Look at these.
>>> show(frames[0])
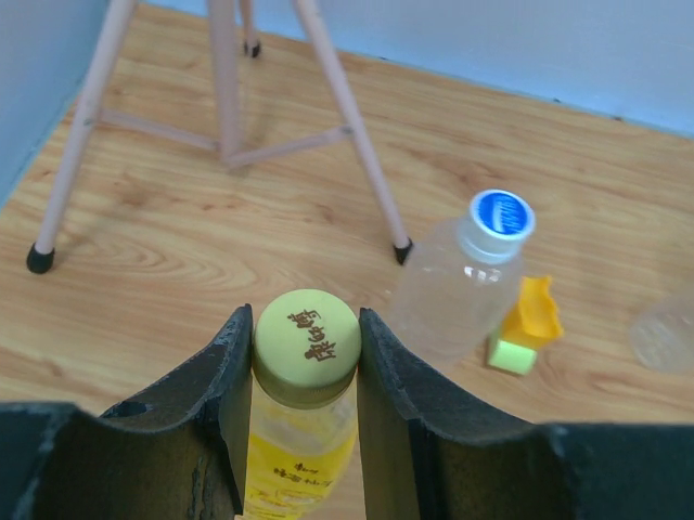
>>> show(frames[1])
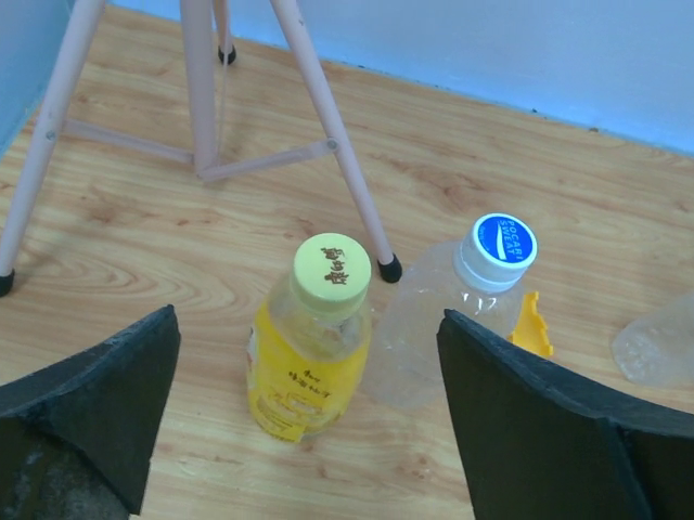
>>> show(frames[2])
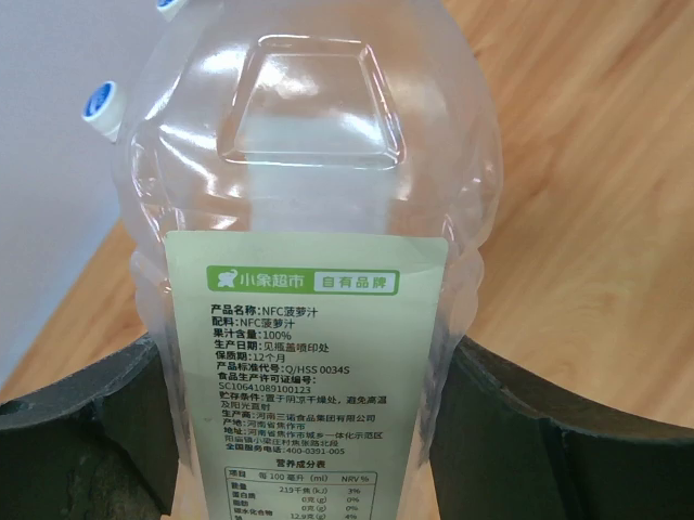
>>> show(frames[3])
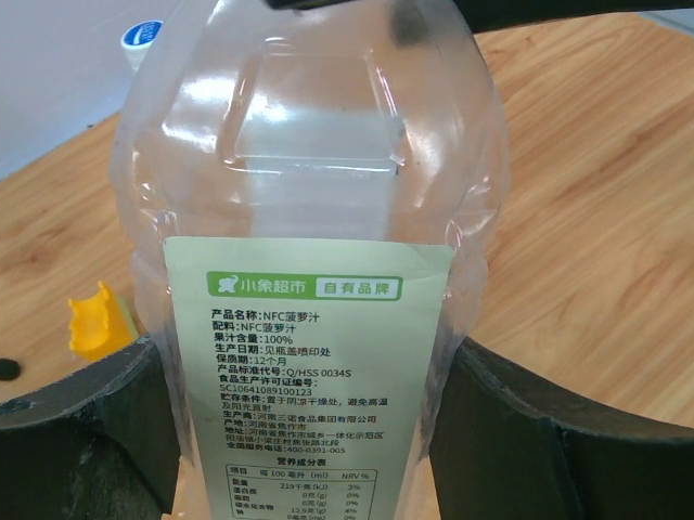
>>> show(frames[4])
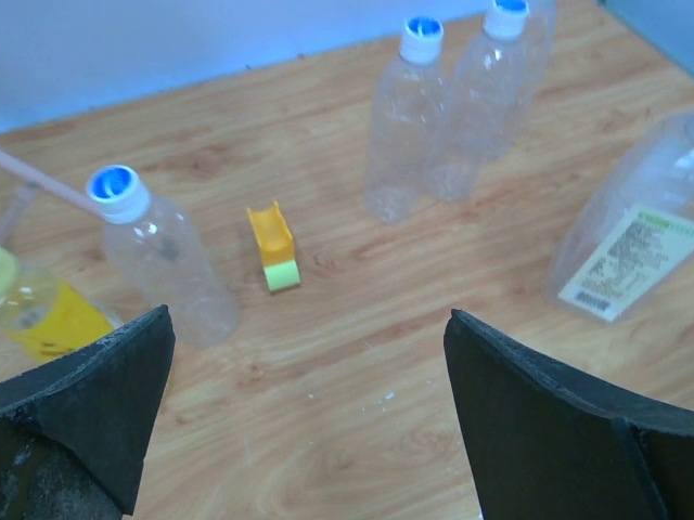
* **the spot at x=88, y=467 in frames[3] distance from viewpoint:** 0.07 m
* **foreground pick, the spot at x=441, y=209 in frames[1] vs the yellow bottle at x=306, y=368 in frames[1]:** the yellow bottle at x=306, y=368 in frames[1]
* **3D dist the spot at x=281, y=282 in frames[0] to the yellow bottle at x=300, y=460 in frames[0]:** 0.27 m
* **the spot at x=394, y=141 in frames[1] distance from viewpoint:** 0.52 m
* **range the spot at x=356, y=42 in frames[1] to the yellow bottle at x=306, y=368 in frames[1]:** 0.47 m
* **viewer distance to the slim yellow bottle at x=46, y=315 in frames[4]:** 0.26 m
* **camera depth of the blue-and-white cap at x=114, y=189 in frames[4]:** 0.27 m
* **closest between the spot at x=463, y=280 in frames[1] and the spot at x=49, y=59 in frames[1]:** the spot at x=463, y=280 in frames[1]
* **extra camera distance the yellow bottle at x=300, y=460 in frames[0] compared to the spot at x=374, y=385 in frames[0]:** 0.05 m
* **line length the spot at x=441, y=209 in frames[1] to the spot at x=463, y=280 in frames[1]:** 0.28 m
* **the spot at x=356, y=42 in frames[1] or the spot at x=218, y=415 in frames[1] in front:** the spot at x=218, y=415 in frames[1]
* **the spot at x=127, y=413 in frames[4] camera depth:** 0.11 m
